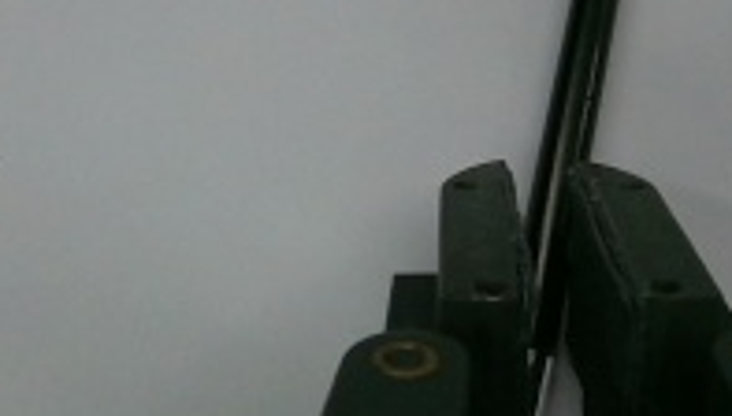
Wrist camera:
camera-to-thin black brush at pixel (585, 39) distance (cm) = 12.2
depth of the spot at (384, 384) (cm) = 6.6
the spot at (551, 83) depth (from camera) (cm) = 12.2
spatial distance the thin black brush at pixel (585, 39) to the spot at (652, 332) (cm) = 6.5
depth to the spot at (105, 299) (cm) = 11.9
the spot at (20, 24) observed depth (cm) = 13.7
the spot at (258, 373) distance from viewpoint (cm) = 11.3
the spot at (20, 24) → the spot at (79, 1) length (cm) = 1.0
